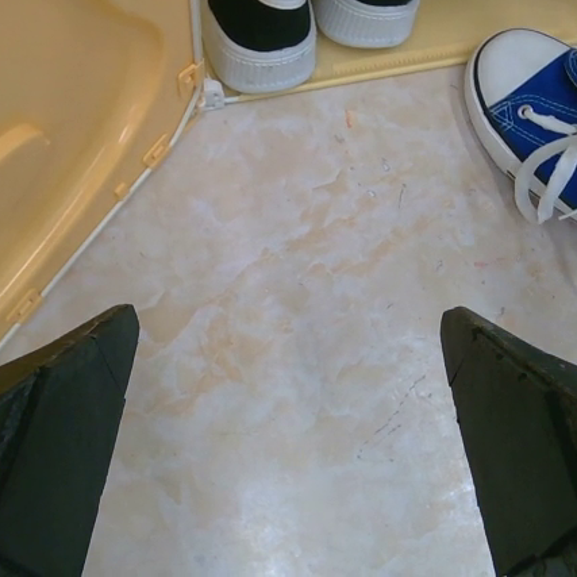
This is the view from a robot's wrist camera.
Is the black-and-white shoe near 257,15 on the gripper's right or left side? Left.
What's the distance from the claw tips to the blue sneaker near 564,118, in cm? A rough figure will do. 30 centimetres.
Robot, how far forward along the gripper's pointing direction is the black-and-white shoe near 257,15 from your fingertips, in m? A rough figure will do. 0.24 metres.
